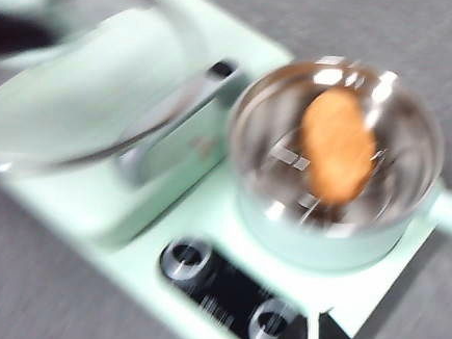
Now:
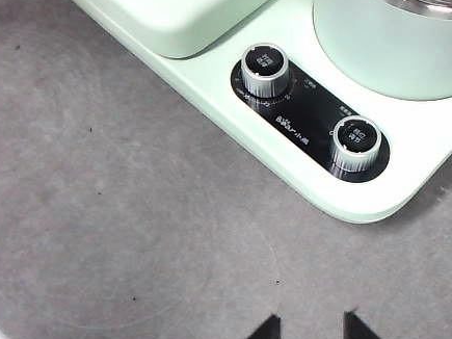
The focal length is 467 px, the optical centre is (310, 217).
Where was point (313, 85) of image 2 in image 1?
[234, 270]
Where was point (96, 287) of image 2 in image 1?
out of view
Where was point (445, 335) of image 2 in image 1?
out of view
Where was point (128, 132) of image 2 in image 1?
[62, 308]
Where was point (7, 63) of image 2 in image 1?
out of view
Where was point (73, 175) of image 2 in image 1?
out of view
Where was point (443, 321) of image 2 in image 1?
out of view
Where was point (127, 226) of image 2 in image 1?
out of view
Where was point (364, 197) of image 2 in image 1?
out of view
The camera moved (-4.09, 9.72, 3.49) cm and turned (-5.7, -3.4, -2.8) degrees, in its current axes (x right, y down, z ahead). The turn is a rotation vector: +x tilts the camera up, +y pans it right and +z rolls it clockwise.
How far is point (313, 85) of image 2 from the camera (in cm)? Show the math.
Match in image 1: (234, 270)
Lens distortion: small
Corrected for the turn = (234, 270) rotated by (5.7, 3.4, 2.8) degrees = (261, 220)
Shift in y = 220 - 85 = 135 px
Pixels from centre = 220 - 217 = 3 px
Depth = (focal length * move down - pixels from centre * move ahead) / shift = (467 * 9.72 - 3 * 3.49) / 135 = (4539.24 - 10.47) / 135 = 4528.77 / 135 = 33.5 cm
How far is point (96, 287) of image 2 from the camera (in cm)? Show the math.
Match in image 1: out of view, so can't triangulate
Estimated depth ~ 33.6 cm
